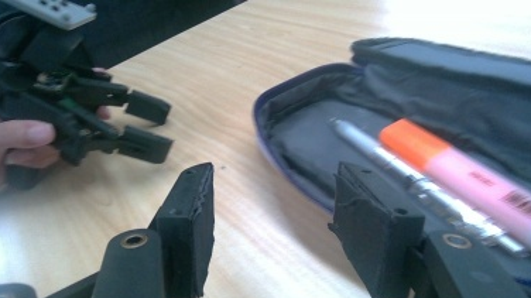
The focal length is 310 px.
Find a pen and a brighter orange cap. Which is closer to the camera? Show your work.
Pen: pixel (469, 221), depth ≈ 16.7 cm
Brighter orange cap: pixel (407, 139), depth ≈ 20.7 cm
Depths: 16.7 < 20.7
Answer: pen
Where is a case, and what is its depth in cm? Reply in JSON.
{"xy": [470, 93], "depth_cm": 21.4}
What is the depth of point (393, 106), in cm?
25.1
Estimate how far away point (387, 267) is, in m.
0.07
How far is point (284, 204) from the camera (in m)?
0.22
